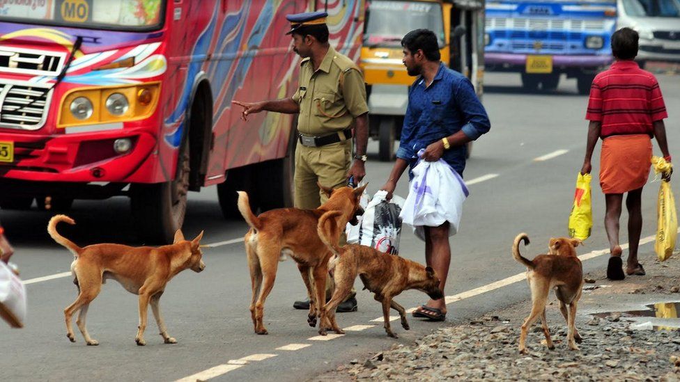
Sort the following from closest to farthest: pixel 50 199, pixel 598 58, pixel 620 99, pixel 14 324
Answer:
pixel 14 324 < pixel 620 99 < pixel 50 199 < pixel 598 58

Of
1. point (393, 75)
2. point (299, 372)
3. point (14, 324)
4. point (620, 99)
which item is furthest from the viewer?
point (393, 75)

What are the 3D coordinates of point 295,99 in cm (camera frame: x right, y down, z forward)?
(-29, -61, 1923)

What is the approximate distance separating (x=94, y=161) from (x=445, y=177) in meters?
5.82

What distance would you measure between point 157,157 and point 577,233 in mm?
4105

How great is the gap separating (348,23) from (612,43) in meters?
12.4

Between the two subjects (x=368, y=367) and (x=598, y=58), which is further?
(x=598, y=58)

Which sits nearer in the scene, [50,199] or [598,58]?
[50,199]

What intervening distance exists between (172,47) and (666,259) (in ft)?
15.1

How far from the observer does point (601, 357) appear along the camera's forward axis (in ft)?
51.3

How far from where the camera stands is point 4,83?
76.1 ft

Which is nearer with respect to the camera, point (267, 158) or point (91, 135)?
point (91, 135)

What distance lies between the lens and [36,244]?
81.5 ft

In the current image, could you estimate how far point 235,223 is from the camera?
2886cm

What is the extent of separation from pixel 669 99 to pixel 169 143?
135 ft

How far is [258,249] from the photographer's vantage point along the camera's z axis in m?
17.0

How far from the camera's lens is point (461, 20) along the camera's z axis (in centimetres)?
4437

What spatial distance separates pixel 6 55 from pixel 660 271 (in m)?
5.53

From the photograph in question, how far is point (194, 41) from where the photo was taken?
24812 millimetres

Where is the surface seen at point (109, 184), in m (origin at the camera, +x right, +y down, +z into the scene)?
(-1.92, -0.05, 24.08)

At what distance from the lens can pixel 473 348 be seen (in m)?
15.9

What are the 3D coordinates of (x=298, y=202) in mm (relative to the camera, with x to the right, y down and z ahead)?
(-275, 74, 19203)

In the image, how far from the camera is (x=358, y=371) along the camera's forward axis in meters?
15.1
